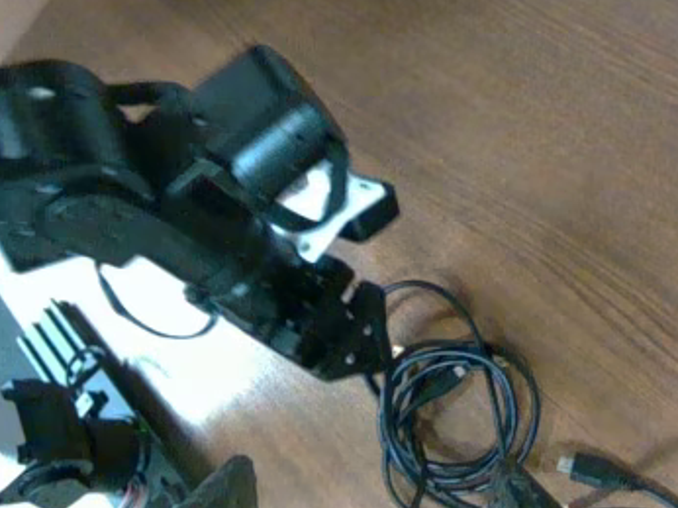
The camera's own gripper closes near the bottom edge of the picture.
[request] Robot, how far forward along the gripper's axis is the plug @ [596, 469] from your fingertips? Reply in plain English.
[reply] The gripper's remaining advance to be level with the plug @ [596, 469] is 27.1 centimeters.
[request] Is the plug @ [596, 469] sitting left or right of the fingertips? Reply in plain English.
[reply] To reach the plug @ [596, 469], the hand has to go right.
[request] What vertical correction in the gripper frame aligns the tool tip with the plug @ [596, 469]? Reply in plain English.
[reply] The up/down move of the end effector in its own frame that lines it up with the plug @ [596, 469] is 24.6 centimeters down.
